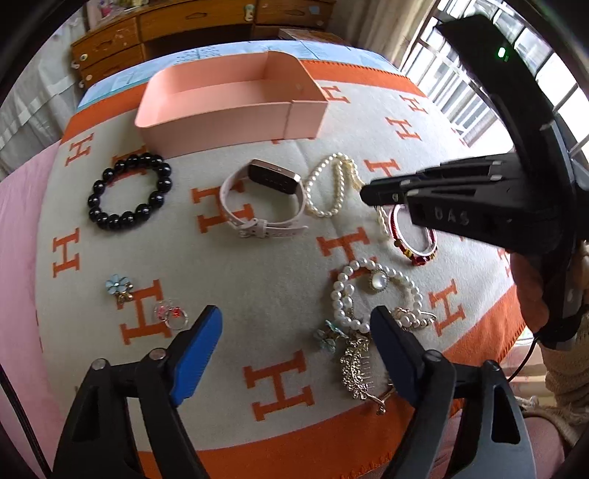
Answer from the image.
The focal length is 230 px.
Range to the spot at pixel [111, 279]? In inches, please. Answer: 5.2 in.
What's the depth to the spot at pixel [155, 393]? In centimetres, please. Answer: 5.2 cm.
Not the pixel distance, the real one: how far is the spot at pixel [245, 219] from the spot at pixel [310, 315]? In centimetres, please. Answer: 9.0 cm.
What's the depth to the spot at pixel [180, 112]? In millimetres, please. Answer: 205 mm.
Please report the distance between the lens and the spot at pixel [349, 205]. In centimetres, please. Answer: 19.8 cm.
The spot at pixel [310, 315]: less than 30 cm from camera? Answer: Yes.
